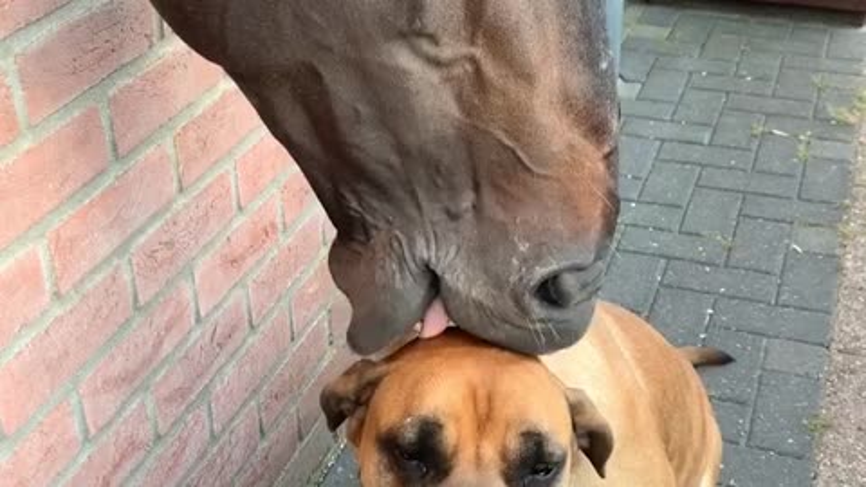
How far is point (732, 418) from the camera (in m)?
3.516
